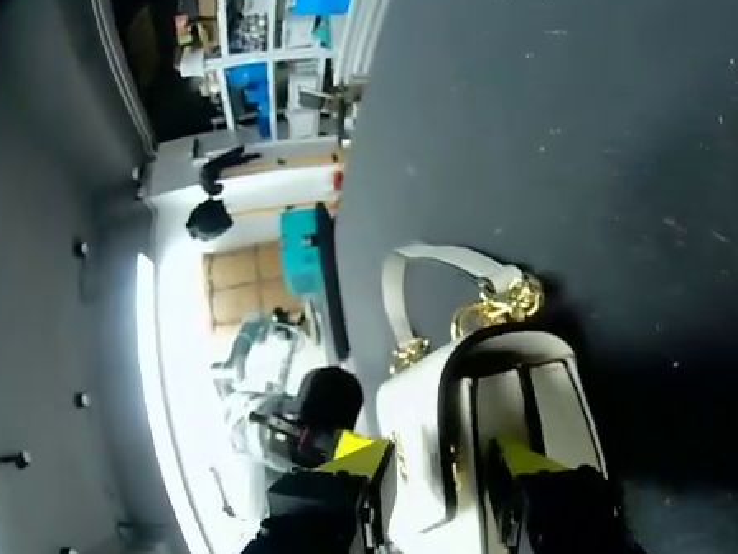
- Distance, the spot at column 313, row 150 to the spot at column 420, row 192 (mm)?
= 3548
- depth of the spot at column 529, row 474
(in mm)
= 70
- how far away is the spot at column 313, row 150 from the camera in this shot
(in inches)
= 137.4
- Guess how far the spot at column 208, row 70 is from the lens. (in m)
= 2.258
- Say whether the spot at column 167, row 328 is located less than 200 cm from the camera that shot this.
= No
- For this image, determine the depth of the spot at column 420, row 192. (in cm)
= 23.7
